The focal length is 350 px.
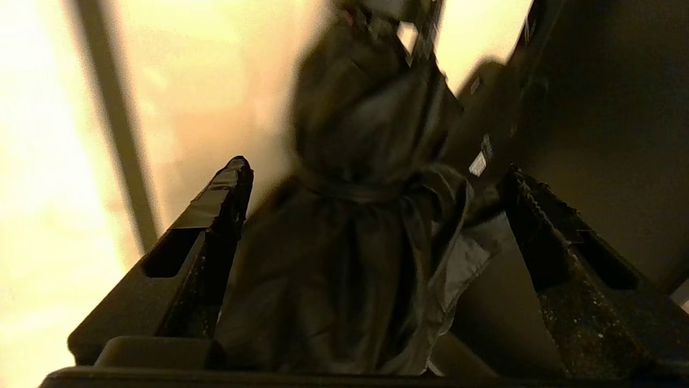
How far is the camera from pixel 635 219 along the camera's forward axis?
31.8 centimetres

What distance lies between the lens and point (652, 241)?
0.313m

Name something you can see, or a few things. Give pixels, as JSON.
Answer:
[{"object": "bunched fabric", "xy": [350, 242]}]

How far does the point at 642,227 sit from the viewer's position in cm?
31.5

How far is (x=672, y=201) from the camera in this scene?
295mm

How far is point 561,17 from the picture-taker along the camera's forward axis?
0.321 m

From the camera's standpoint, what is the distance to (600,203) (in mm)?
337
